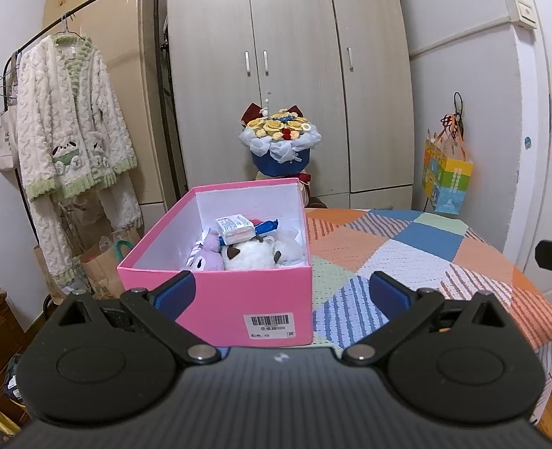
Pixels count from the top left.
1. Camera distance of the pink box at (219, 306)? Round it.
25 cm
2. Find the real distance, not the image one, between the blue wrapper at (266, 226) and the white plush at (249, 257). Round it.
7 cm
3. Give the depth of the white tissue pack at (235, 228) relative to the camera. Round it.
34 cm
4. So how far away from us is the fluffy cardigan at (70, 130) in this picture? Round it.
72 cm
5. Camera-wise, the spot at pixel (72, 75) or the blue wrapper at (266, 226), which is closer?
The blue wrapper at (266, 226)
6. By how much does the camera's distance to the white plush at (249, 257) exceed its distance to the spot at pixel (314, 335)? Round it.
5 cm
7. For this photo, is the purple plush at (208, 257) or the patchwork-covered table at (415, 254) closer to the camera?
The purple plush
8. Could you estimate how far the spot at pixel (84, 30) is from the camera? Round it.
83 cm
